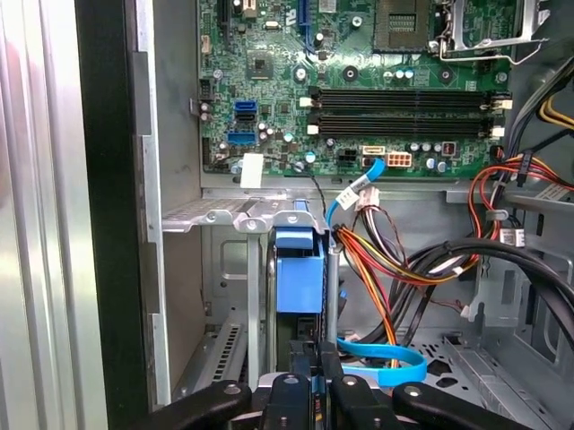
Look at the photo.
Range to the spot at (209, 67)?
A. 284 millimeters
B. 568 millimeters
A
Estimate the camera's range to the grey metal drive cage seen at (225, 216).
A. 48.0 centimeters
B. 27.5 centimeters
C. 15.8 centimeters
C
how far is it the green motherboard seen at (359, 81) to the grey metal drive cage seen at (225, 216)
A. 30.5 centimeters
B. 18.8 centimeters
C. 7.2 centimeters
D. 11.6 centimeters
B
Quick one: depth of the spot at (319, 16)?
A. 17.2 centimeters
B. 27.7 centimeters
B
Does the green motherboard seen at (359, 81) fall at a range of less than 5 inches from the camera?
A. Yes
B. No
B
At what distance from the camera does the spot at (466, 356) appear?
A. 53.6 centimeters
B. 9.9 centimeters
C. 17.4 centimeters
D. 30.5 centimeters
D
